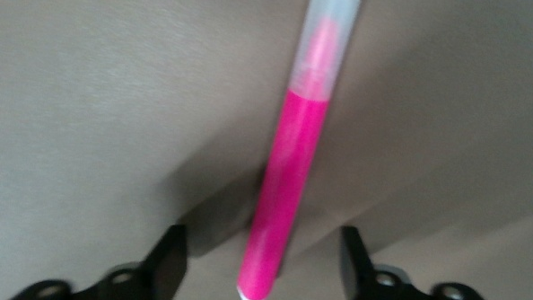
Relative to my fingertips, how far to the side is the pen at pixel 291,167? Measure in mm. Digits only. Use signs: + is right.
11

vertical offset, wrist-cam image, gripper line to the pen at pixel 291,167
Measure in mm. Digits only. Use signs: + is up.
43

